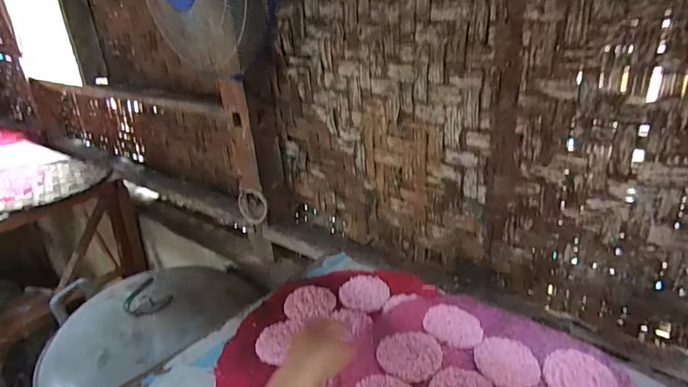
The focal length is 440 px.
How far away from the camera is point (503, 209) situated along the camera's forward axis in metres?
0.804

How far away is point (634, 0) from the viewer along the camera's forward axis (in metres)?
0.575

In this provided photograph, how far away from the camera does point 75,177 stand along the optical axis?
1.419 metres

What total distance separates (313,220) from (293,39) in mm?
469

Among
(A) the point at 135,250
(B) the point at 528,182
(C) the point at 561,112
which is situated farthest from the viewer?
(A) the point at 135,250

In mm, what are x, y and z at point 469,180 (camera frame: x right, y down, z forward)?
(233, -24, 825)

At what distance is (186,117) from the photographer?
4.483 feet

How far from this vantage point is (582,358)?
56.0 cm

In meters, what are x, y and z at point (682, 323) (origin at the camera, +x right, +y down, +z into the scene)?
(0.531, 0.203, 0.697)

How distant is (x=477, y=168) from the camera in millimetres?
803

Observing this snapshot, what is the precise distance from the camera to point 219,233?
1.347 m

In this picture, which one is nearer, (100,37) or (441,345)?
(441,345)

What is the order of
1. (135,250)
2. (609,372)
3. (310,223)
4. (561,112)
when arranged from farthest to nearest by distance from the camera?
(135,250) → (310,223) → (561,112) → (609,372)

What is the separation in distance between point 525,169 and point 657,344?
0.353 metres

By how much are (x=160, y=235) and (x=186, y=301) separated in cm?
54.8

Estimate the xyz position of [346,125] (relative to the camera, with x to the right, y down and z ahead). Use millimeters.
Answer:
(5, -148, 958)

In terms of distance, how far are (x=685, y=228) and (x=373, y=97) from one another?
555 millimetres

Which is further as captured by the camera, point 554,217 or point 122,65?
point 122,65

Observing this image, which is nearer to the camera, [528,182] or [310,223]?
[528,182]

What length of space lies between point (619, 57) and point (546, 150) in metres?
0.165

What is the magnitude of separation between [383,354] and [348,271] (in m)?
0.212

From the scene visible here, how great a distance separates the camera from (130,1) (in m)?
1.351

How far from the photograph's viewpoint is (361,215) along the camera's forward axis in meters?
1.037
